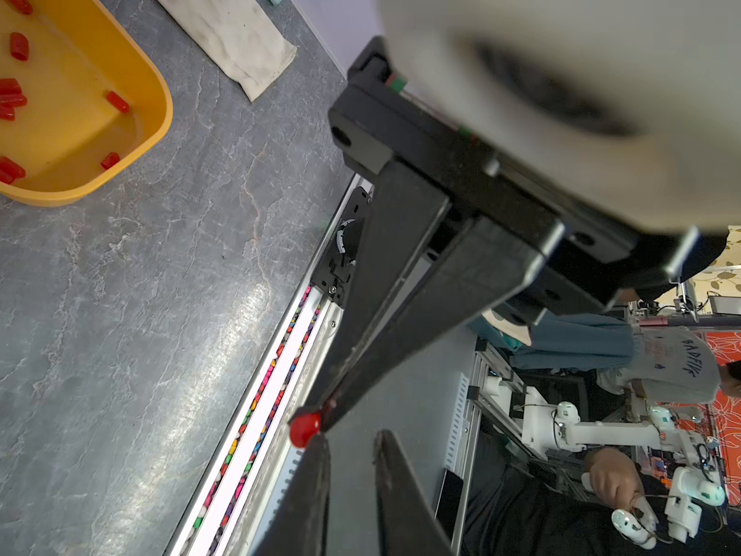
> I need the approach-axis distance from the fingertips to the yellow tray seen at <42, 195>. Report lengths in centimeters. Use a full sentence.
The forward distance from the fingertips along the tool axis to the yellow tray seen at <42, 195> is 16.6 centimetres.
> in gripper-cam coordinates, is the yellow tray seen at <42, 195> an up move or a down move? Use a full sentence.
To be aimed dead at the yellow tray seen at <42, 195>, I should move in my camera view up.
> Looking at the image, how far left or right of the fingertips is the yellow tray seen at <42, 195>, in centimeters? Use a full sentence.
The left/right displacement of the yellow tray seen at <42, 195> relative to the tool tip is 22.3 centimetres to the left.
